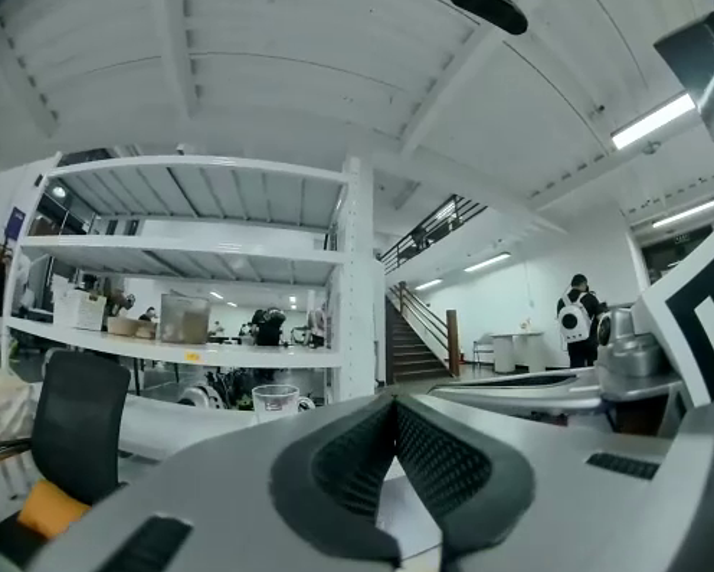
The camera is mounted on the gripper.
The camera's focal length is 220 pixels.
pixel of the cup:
274,396
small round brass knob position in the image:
Small round brass knob not visible
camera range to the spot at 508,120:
4.4 feet
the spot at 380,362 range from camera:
10.6 feet
